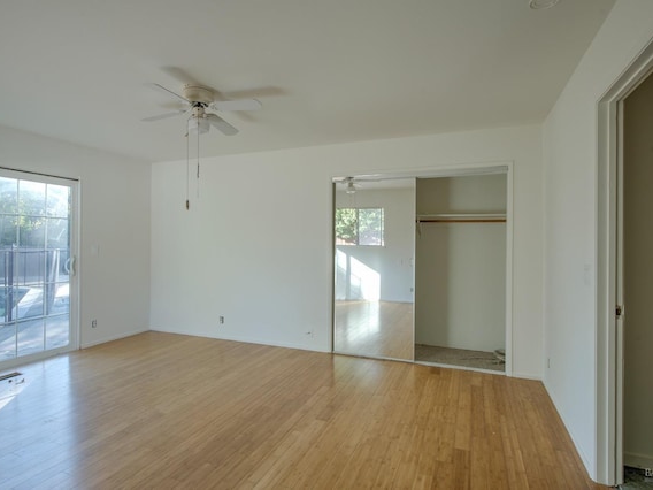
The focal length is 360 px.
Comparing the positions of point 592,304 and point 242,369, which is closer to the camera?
point 592,304

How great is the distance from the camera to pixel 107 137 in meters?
4.26

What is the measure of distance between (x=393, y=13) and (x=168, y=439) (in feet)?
10.3

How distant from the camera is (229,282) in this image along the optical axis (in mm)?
5210

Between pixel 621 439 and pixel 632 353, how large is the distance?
0.53 meters

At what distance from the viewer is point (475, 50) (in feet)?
7.67

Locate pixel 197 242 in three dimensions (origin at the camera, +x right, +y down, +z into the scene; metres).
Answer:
(-2.00, -0.04, 5.44)

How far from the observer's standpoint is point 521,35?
7.16 feet

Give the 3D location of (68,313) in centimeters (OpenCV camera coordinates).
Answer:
(-340, 90, 460)

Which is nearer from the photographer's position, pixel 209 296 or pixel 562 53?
pixel 562 53

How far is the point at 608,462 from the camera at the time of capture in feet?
7.01

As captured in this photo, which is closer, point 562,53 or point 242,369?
point 562,53

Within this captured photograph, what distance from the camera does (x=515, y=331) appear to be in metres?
3.88

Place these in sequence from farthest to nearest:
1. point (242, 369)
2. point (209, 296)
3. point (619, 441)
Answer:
point (209, 296)
point (242, 369)
point (619, 441)

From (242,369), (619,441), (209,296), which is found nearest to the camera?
(619,441)

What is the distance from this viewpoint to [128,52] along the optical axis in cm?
231

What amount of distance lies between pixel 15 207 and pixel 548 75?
5.52 metres

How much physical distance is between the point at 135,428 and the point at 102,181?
3650mm

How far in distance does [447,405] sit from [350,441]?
1.08 meters

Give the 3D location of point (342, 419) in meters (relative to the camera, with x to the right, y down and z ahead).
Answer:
(0.12, 1.42, 2.90)

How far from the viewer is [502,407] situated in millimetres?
3151

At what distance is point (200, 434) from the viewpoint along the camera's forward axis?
263 centimetres

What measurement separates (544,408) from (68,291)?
5.54 meters
